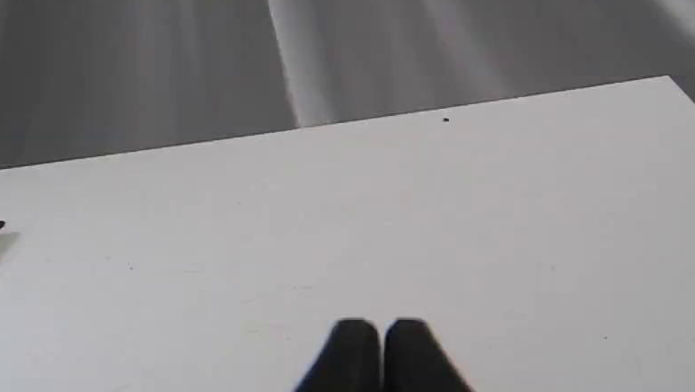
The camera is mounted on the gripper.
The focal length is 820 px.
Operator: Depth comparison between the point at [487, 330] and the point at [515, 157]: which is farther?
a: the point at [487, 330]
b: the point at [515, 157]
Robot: b
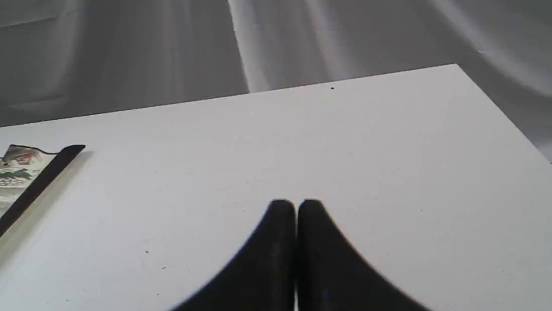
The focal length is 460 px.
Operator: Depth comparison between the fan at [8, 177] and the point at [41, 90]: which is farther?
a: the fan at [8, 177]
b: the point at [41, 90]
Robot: b
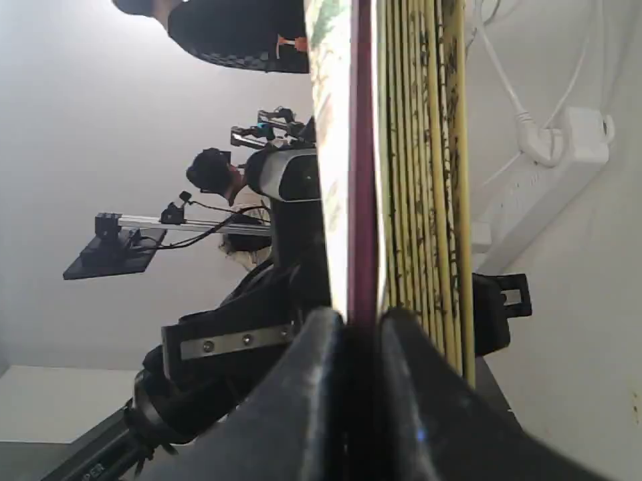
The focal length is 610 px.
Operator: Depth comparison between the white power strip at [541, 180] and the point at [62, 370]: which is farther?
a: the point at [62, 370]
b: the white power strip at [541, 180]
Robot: a
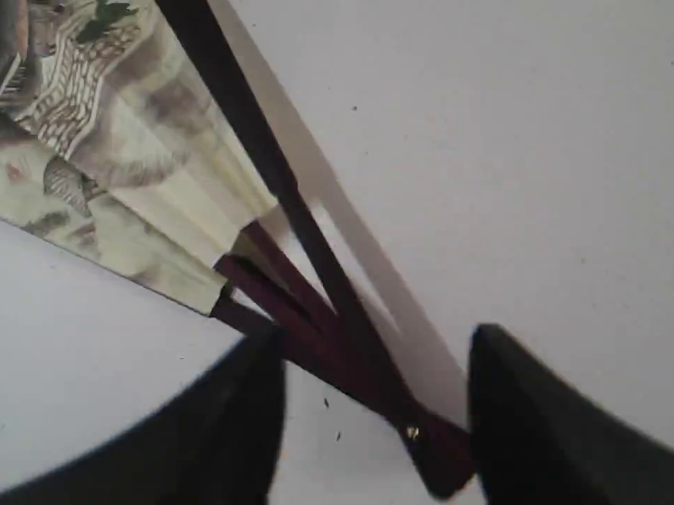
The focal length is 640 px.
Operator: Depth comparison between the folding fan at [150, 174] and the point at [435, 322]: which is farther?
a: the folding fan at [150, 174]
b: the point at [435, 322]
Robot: a
